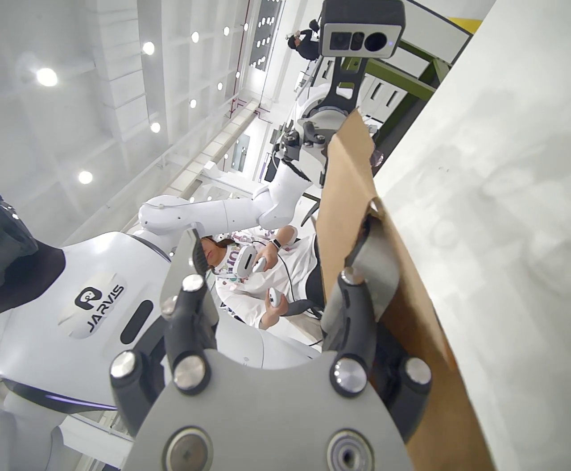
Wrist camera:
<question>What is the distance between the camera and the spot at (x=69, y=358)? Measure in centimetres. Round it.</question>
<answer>~26cm.</answer>
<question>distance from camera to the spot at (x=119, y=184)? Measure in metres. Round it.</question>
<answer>~4.69m.</answer>
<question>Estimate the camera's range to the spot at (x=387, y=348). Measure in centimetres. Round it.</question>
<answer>~8cm.</answer>
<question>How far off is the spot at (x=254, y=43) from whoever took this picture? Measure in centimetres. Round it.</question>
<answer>~628cm.</answer>
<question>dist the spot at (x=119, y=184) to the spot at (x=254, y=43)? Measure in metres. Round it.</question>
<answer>~5.68m.</answer>
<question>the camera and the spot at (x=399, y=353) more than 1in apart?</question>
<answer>Yep.</answer>
